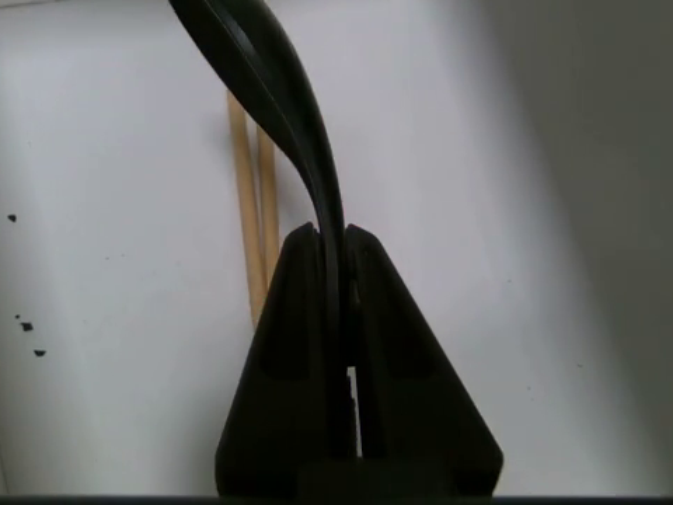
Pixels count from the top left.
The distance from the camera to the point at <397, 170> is 20.0 cm.
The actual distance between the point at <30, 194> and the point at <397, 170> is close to 15.0 cm.
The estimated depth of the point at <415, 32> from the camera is 20.6 cm.
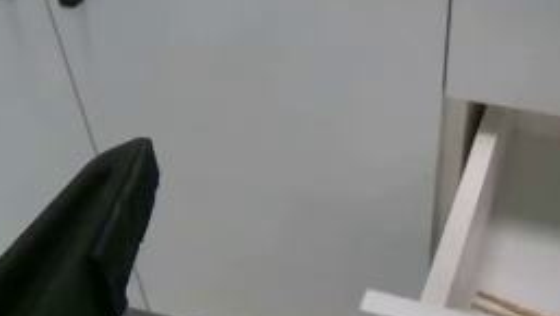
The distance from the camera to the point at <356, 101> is 64.1 cm.
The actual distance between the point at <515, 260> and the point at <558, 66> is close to 22.0 cm.
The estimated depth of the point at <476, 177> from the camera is 57.3 cm.
